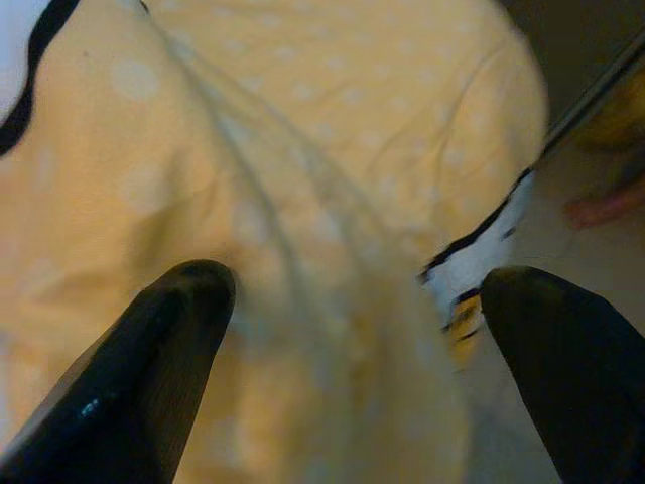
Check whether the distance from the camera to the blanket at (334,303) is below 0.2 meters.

yep

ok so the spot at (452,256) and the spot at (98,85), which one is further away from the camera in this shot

the spot at (452,256)

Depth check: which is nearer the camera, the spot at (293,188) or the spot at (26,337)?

the spot at (26,337)

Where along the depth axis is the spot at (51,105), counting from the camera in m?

0.101 meters

